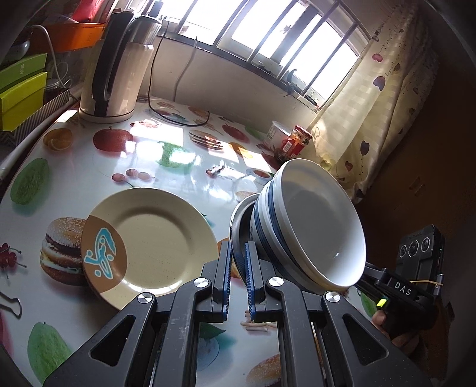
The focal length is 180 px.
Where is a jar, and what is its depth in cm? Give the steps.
Pixel: (300, 137)
Edges: (286, 140), (301, 151)
Size in the image = sqrt((301 - 286)**2 + (151 - 140)**2) = 19 px
Actual size ~ 5.5 cm
Depth = focal length * actual size / size in the image = 180 * 5.5 / 19 = 52.1 cm
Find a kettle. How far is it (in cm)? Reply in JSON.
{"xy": [100, 106], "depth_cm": 25.0}
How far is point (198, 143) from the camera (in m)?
0.40
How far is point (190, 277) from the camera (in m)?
0.17
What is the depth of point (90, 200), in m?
0.18
